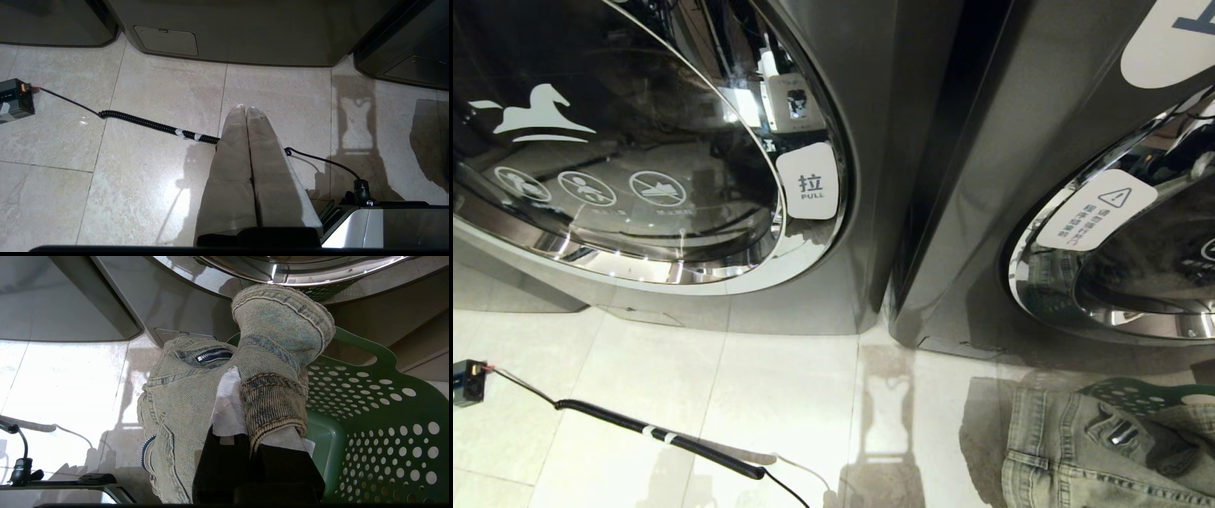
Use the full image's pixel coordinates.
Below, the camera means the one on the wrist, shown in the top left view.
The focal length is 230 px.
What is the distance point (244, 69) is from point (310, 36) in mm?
220

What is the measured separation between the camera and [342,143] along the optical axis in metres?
0.667

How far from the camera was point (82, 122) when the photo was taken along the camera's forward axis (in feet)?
2.200

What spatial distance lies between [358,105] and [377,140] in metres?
0.117

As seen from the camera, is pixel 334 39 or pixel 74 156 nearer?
pixel 334 39

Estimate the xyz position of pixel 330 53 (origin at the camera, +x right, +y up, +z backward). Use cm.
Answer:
(29.3, 20.5, -63.1)

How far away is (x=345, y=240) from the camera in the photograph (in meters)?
0.380

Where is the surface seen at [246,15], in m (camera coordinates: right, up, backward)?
(0.048, 0.246, -0.503)

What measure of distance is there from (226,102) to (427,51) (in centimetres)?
51.6

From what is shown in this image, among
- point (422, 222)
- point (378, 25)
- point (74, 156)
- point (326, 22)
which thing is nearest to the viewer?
point (422, 222)

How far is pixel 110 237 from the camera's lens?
1.977ft

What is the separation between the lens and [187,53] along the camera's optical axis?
67.5 cm

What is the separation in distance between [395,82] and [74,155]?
3.238 ft

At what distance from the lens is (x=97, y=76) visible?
702mm

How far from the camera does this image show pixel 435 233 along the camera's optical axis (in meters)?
0.386

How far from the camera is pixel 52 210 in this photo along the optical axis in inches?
24.30

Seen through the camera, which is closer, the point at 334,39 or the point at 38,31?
the point at 334,39
